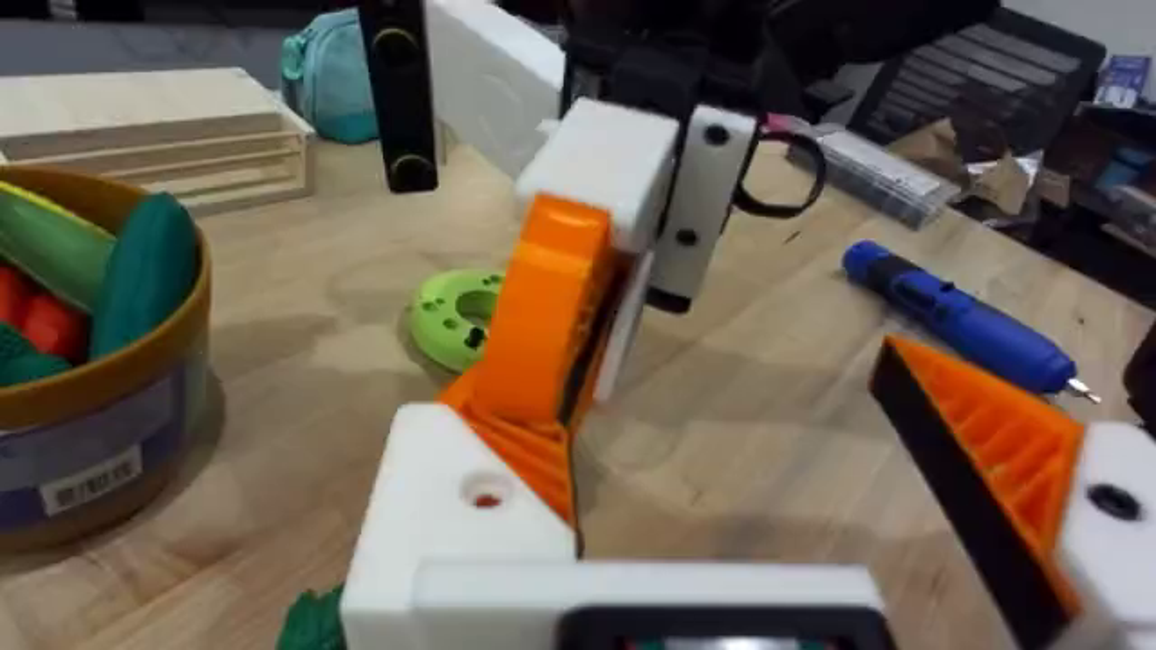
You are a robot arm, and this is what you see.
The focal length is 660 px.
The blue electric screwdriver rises 0.043 meters from the tabletop.
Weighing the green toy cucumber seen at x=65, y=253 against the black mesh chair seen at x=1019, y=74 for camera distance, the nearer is the green toy cucumber.
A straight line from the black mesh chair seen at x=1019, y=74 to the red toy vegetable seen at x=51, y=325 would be 1.908 meters long.
